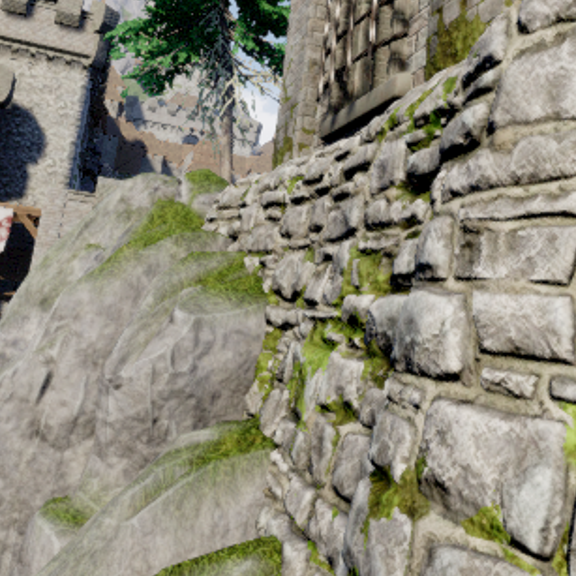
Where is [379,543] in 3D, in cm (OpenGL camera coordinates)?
(32, -84, -223)

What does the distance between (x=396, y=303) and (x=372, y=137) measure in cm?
172

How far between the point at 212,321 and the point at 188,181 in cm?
594

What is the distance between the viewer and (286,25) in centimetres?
1425

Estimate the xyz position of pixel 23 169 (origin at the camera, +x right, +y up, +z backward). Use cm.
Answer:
(-1546, 709, -3484)

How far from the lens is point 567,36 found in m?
2.32

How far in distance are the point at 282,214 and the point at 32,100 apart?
112 ft

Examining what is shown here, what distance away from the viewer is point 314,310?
471cm

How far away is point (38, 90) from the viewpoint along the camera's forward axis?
1376 inches

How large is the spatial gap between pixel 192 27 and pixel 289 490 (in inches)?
480

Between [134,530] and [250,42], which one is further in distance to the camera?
[250,42]

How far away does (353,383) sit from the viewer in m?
3.57

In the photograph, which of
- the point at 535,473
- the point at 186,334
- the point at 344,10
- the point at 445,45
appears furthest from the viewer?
the point at 344,10

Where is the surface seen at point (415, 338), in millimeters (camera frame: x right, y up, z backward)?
(507, -181, -2437)

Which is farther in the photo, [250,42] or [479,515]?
[250,42]

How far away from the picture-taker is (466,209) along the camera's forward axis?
7.99 ft

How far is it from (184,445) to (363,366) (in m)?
1.97

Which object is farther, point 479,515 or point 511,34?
point 511,34

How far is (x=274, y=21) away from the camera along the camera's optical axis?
548 inches

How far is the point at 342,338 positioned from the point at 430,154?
4.39 ft

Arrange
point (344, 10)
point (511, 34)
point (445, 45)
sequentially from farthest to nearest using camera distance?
point (344, 10), point (445, 45), point (511, 34)

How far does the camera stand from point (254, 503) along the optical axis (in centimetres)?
440

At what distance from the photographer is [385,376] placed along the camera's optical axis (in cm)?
328
